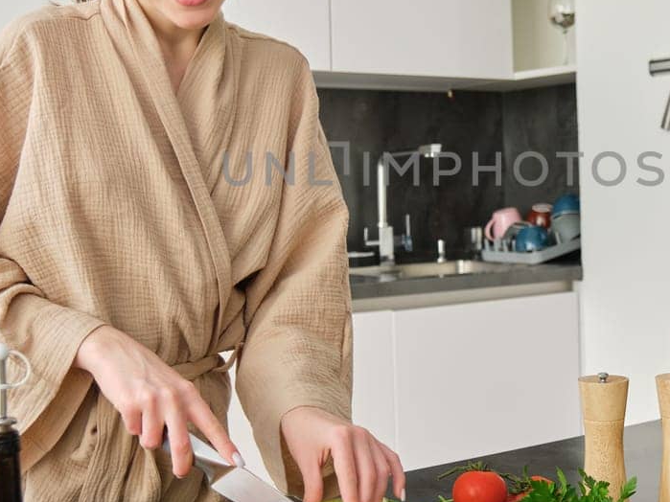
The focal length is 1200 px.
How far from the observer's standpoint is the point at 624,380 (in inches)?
45.6

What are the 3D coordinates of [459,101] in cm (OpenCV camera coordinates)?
(41, -49, 385)

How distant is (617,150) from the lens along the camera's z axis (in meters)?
3.13

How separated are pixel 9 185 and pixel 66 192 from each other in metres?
0.07

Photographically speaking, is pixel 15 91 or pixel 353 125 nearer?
pixel 15 91

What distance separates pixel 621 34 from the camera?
3.08 m

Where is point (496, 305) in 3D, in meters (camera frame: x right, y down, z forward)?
(0.43, 0.14, 3.20)

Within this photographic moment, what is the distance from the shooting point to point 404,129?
3.75 m

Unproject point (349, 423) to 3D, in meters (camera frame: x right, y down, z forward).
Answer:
(0.01, 0.16, 1.15)

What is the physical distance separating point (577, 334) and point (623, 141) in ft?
1.90

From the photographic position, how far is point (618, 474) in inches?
45.9

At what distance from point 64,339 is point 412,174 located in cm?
272

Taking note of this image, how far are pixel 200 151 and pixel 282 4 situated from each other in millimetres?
1865

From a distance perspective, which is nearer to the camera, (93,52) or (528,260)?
(93,52)

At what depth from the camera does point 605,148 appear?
3.17 meters

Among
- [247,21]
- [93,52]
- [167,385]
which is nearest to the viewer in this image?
[167,385]

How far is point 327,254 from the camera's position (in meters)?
1.36

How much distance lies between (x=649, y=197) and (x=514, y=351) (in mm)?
556

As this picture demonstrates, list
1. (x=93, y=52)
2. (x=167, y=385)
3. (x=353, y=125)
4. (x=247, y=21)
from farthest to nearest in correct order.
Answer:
(x=353, y=125) > (x=247, y=21) > (x=93, y=52) > (x=167, y=385)

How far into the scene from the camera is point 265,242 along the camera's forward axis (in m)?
1.34

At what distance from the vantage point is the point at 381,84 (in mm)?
3574

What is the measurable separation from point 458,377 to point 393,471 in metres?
2.05

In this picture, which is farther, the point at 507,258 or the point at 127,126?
the point at 507,258
